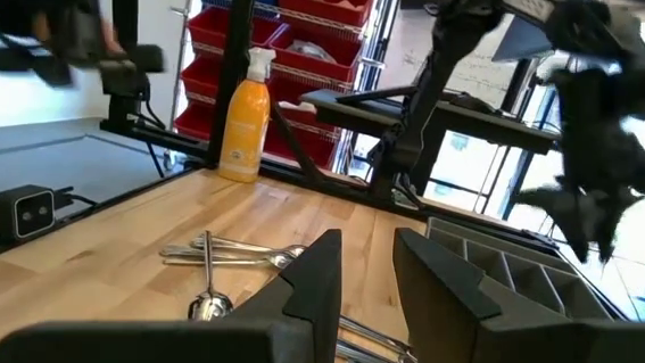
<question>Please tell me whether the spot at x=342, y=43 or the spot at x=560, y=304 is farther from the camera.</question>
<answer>The spot at x=342, y=43</answer>
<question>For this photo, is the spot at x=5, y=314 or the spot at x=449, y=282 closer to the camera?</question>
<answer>The spot at x=449, y=282</answer>
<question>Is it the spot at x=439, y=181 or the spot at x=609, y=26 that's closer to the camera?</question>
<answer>The spot at x=609, y=26</answer>
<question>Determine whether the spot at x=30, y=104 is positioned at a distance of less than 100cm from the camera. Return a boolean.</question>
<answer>False</answer>
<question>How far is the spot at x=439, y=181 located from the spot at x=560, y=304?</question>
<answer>317.8cm</answer>
